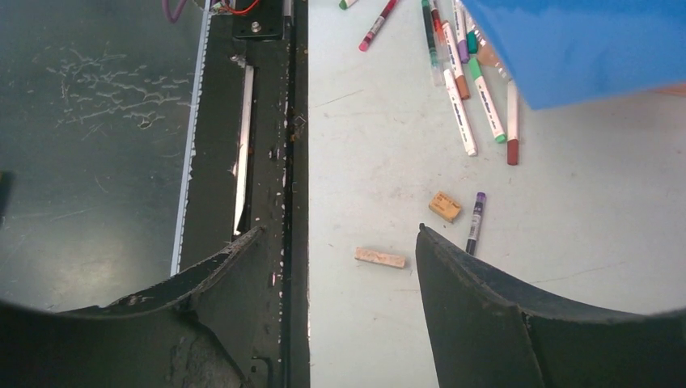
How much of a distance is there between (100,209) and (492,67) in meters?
0.531

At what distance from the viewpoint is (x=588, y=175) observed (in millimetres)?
417

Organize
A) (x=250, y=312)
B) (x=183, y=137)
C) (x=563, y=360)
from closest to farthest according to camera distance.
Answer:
(x=563, y=360) < (x=250, y=312) < (x=183, y=137)

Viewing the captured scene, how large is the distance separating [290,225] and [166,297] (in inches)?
13.24

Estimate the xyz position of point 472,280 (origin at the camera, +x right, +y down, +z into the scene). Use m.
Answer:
(0.033, 0.022, 0.089)

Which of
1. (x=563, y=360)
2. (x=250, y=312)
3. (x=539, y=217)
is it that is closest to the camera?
(x=563, y=360)

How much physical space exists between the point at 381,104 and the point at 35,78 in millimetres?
481

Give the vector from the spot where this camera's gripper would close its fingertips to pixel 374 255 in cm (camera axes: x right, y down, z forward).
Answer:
(3.2, 4.9, 22.9)

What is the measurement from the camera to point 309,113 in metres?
0.455

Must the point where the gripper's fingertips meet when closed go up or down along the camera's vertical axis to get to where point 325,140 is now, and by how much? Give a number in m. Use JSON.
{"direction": "up", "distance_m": 0.085}

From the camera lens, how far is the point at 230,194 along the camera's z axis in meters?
0.419

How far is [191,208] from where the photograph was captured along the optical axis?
1.364ft

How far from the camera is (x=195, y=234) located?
0.406 m

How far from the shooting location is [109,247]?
405 mm

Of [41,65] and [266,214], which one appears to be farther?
[41,65]

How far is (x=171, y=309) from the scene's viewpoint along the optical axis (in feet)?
0.221

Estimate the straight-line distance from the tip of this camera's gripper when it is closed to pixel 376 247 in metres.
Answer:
0.257

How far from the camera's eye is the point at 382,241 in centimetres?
40.1

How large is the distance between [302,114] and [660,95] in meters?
0.465

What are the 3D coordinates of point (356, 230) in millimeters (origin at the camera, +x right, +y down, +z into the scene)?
(12, 43, 406)

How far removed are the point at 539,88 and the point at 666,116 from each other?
308 millimetres

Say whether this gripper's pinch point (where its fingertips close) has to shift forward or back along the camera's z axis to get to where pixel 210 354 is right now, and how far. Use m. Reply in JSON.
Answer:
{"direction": "back", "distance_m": 0.066}

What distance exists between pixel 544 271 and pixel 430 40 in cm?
32.6

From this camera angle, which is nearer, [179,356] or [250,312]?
[179,356]

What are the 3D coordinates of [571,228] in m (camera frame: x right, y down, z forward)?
(0.260, 0.039, 0.398)

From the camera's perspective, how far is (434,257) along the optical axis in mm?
119
